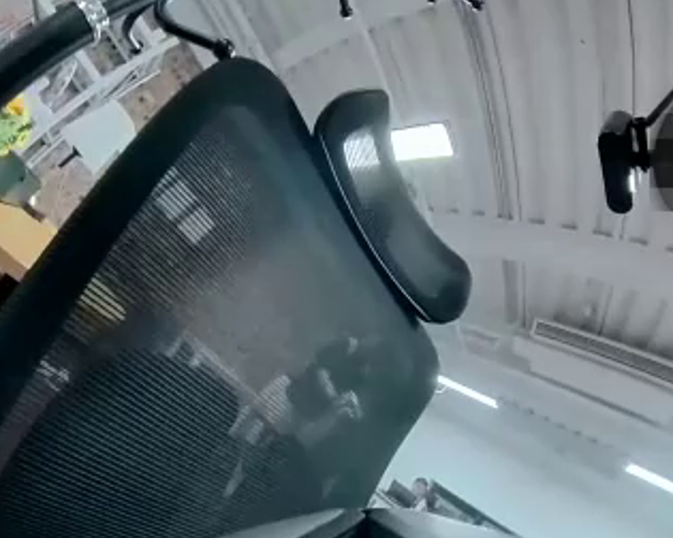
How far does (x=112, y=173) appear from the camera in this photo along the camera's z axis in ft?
0.675

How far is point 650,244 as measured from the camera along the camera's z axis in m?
1.380

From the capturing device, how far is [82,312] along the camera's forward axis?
181 mm

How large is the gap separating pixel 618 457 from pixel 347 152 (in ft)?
12.670

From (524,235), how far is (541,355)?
95.7 cm

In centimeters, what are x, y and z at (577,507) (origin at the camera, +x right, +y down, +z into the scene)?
(243.7, 225.8, 213.3)

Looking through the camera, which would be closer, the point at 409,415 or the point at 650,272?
the point at 409,415

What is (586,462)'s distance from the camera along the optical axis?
235.8cm

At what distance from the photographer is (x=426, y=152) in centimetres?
160.9

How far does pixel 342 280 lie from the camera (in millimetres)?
355

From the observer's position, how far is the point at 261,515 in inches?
9.80

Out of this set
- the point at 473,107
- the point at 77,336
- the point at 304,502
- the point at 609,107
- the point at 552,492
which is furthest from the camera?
the point at 552,492

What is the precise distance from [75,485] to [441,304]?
0.448 meters

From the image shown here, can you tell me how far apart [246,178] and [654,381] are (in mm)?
2511

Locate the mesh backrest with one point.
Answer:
(159, 325)

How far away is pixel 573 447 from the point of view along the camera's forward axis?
8.279 feet

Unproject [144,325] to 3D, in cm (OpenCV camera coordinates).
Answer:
(-13.7, 3.5, 21.0)
